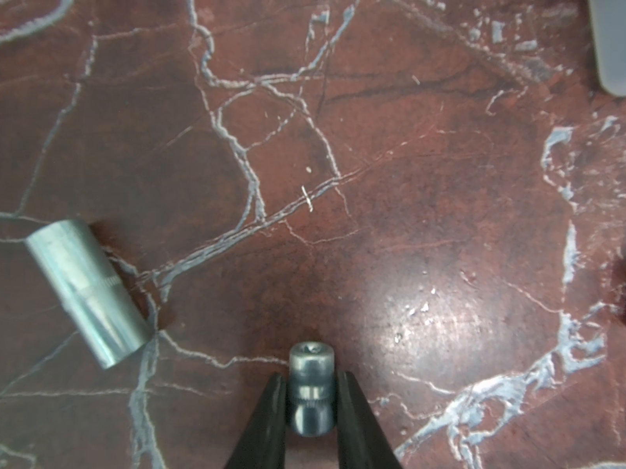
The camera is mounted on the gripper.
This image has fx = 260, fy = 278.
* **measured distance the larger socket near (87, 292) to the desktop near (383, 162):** 11.0 cm
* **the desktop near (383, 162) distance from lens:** 9.9 cm
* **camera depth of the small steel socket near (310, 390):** 8.7 cm
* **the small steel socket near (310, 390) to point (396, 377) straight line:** 3.7 cm
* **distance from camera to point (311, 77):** 9.7 cm
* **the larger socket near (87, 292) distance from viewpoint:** 8.6 cm
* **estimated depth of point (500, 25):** 9.7 cm
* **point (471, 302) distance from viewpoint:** 10.2 cm
